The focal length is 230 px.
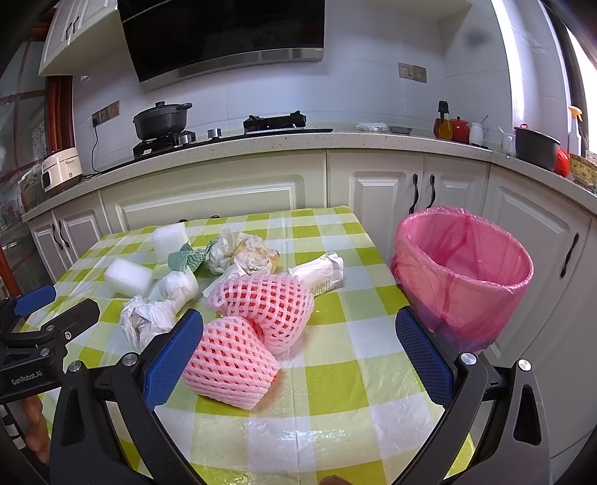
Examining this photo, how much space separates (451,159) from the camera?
0.555m

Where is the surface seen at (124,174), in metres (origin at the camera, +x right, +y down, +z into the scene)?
(-0.503, -0.209, 0.495)

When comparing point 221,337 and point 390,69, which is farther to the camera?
point 390,69

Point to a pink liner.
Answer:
[463, 272]

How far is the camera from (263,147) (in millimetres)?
507

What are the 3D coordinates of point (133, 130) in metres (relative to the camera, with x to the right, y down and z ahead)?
(-0.930, -0.649, 0.915)

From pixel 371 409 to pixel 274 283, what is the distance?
0.513 ft

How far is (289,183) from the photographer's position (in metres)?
0.587

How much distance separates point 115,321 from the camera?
262mm

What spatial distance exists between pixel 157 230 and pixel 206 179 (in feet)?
0.730

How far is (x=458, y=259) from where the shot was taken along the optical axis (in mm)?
390

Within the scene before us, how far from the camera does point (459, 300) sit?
0.212 meters

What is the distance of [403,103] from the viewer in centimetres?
94.7

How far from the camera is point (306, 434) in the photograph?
0.151 meters

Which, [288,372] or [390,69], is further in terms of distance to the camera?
[390,69]

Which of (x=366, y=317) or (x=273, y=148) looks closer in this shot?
(x=366, y=317)

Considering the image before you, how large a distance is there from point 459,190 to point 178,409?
0.861 metres

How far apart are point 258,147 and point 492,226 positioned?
0.530 m
